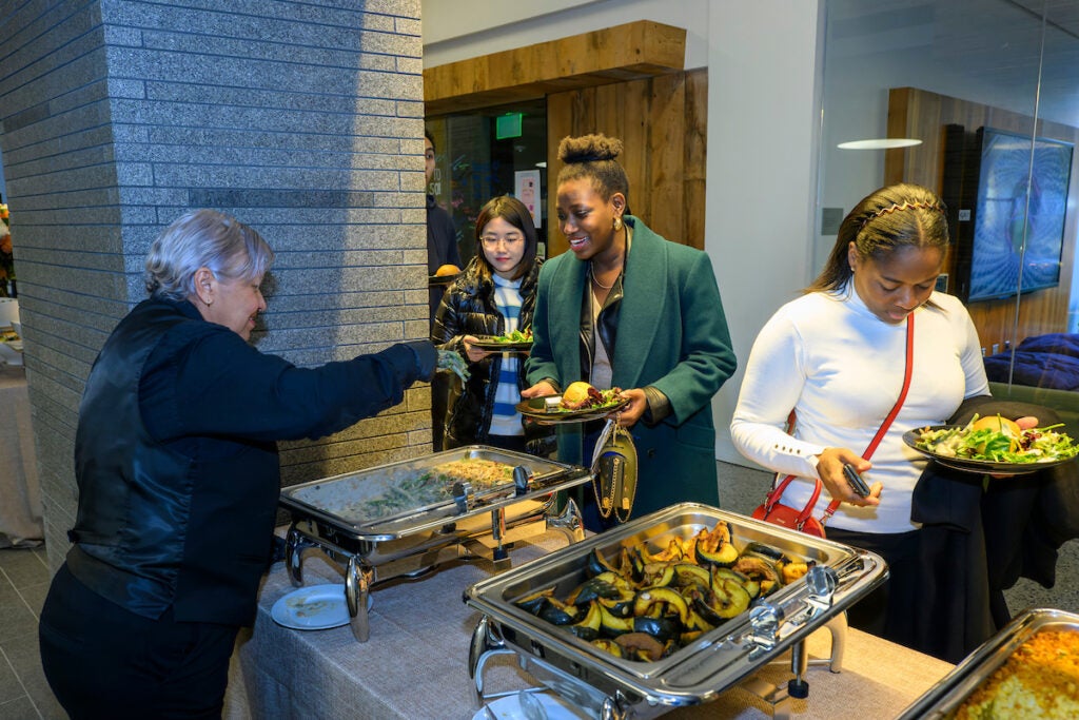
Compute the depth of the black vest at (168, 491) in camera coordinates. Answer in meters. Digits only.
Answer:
1.861
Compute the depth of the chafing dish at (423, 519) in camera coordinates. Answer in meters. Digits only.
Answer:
2.000
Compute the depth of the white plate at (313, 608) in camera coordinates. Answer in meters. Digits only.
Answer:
2.093
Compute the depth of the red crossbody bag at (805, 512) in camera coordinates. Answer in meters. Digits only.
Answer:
2.229
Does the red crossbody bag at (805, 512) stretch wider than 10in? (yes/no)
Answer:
No
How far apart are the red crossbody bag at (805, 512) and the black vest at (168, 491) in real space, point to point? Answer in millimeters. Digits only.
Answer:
1210
